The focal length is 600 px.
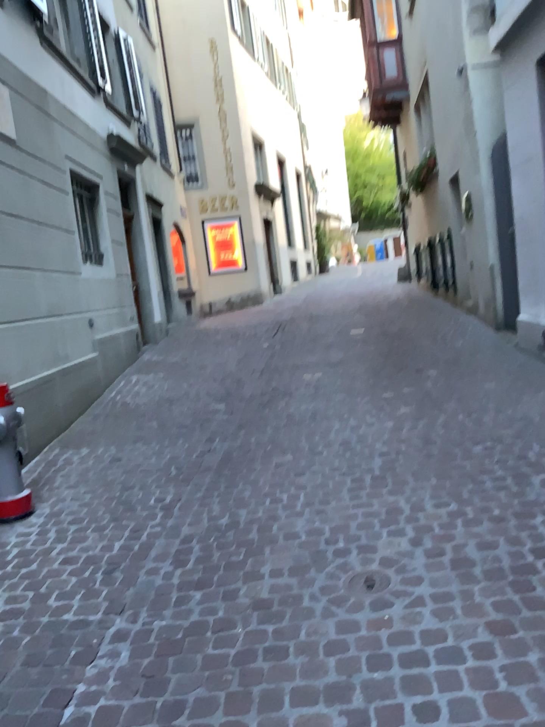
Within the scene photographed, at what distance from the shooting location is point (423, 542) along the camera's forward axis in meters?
2.43

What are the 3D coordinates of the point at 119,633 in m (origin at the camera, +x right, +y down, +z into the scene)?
(-0.56, 1.02, 2.22)

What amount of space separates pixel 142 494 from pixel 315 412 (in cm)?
150

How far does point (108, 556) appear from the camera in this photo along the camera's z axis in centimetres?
279

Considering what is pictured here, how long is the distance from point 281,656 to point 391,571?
22.2 inches

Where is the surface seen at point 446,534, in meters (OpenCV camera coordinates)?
(0.71, 0.72, 2.45)

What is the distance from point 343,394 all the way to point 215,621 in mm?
2744

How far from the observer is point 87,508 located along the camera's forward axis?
334 cm

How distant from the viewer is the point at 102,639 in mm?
2203

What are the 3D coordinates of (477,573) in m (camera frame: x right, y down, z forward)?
(0.73, 0.78, 2.16)

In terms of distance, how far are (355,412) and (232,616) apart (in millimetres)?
2272

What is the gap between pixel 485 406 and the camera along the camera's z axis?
154 inches

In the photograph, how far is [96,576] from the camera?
2629 mm

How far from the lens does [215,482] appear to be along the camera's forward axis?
3.46 m

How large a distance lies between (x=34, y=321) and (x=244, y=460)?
2.25 meters

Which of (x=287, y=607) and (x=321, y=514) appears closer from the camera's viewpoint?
(x=287, y=607)

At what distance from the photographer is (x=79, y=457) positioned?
4.17 m

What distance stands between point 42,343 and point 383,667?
13.0ft

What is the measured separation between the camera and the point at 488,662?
1.74 metres
